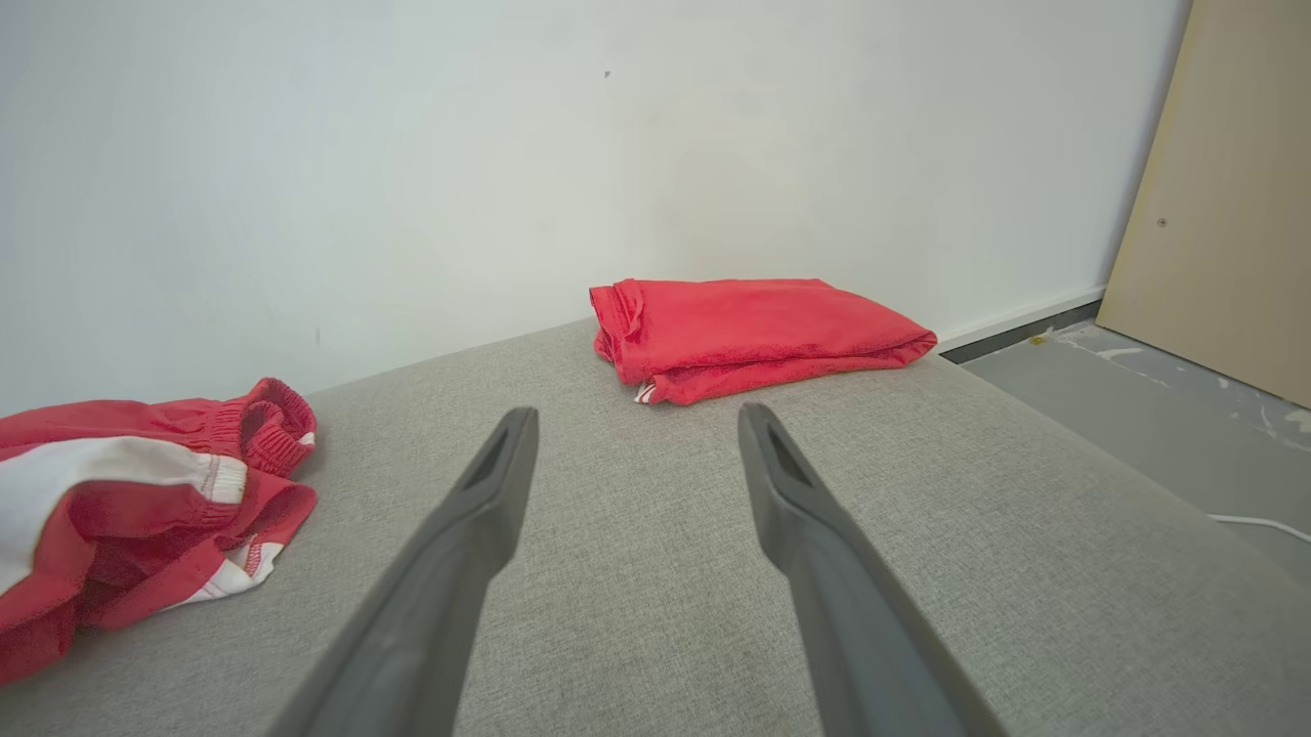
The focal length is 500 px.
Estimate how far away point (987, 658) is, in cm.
17.6
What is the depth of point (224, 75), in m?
0.428
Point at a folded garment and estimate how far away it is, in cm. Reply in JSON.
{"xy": [748, 331], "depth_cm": 34.0}
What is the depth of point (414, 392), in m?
0.383
